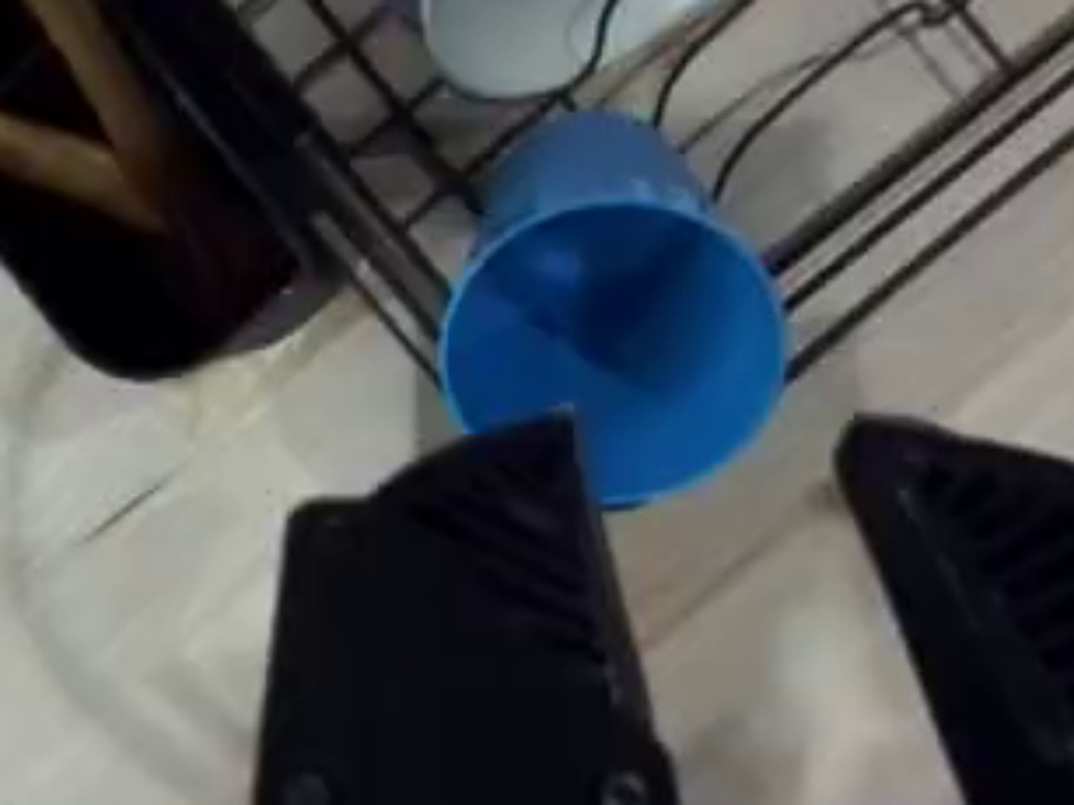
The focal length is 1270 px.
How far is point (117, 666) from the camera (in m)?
0.39
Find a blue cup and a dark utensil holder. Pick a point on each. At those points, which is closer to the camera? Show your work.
Blue cup: pixel (617, 313), depth: about 34.2 cm
Dark utensil holder: pixel (92, 288), depth: about 29.7 cm
Comparison: 29.7 < 34.2
Closer to the camera: dark utensil holder
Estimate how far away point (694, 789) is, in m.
0.39
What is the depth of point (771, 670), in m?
0.39
